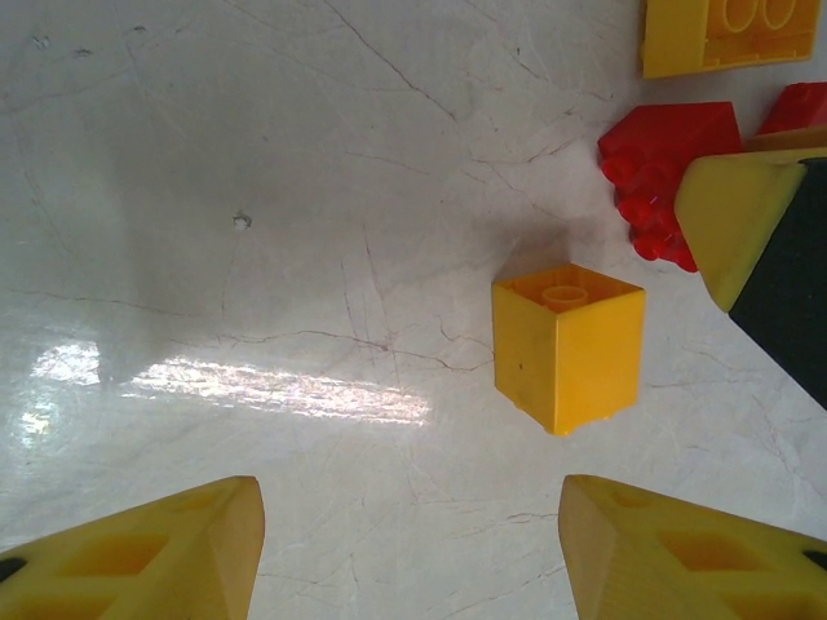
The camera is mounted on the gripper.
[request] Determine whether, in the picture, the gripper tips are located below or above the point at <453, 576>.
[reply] above
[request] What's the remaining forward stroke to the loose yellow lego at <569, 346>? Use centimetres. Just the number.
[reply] 5
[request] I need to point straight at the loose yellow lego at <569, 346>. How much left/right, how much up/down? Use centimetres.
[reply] right: 4; up: 0
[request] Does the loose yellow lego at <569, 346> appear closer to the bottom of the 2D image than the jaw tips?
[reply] no
